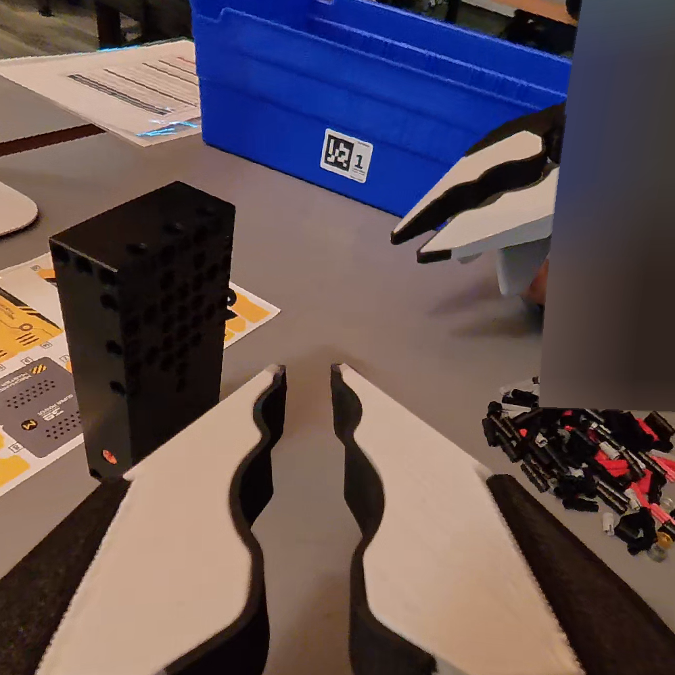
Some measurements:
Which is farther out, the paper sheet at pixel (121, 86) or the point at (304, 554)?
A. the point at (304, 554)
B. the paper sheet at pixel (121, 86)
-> B.
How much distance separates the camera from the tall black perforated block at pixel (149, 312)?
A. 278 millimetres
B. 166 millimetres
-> B.
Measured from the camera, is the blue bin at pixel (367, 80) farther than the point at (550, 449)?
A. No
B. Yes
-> B.
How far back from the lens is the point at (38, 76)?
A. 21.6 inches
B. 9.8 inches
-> A.
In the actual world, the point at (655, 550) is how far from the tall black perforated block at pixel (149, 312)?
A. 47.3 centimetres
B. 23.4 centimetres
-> B.
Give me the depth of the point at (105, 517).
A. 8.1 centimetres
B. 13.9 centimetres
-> A.
